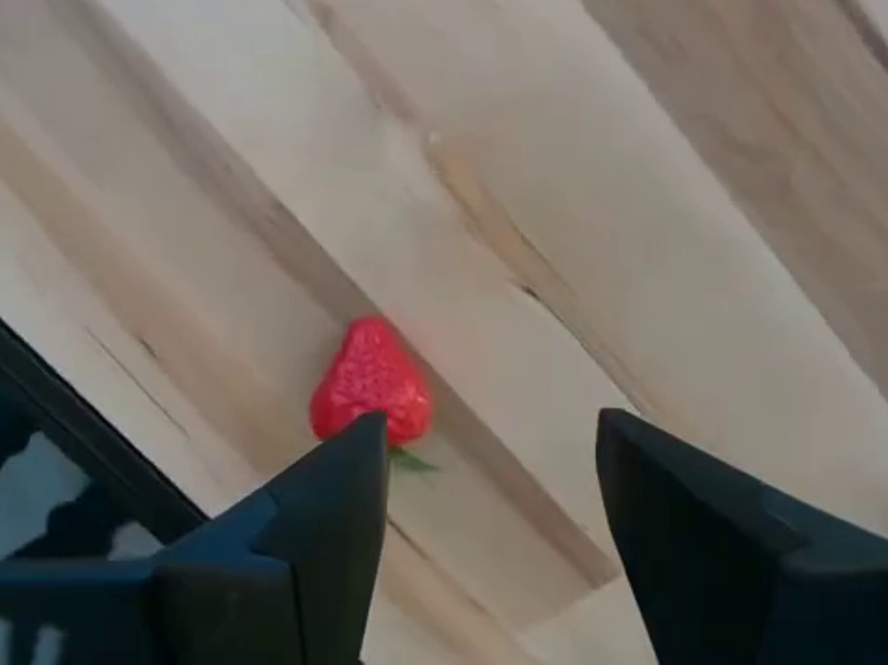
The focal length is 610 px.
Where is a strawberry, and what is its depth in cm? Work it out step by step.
Location: (371, 384)
Endpoints: (326, 370), (432, 406)
Size in pixels = sqrt((432 - 326)^2 + (406 - 370)^2) = 112 px
Physical size: about 2.8 cm
Distance = focal length * physical size / size in pixels = 610 * 2.8 / 112 = 15.2 cm
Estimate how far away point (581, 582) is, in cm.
19.2
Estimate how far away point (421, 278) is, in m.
0.168
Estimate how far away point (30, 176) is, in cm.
17.3
